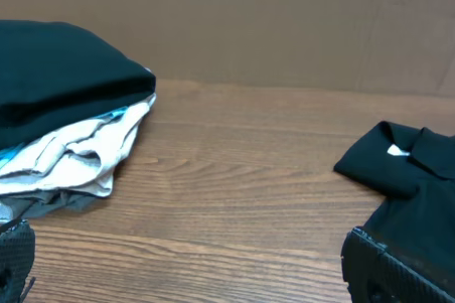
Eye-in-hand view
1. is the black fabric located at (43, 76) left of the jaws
yes
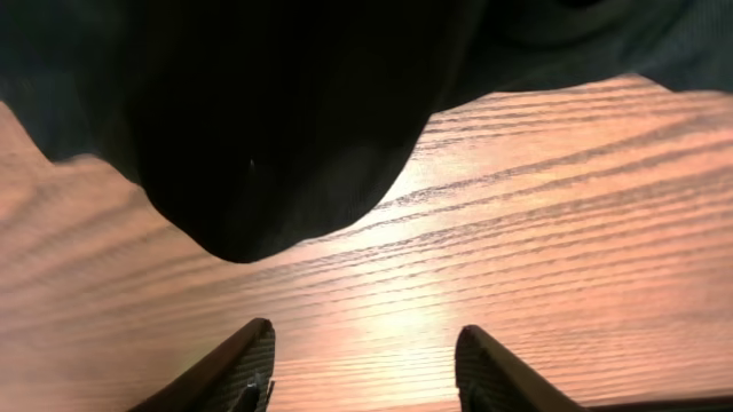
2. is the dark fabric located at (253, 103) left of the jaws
yes
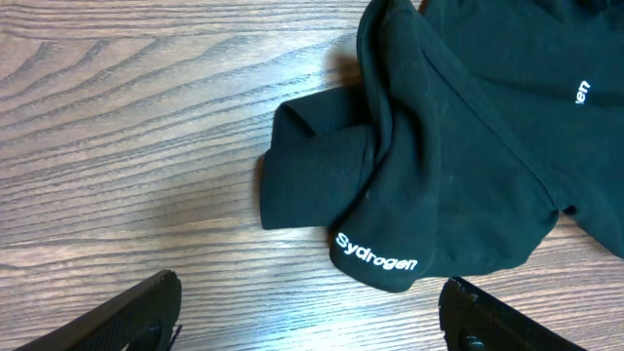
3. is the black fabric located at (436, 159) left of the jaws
no
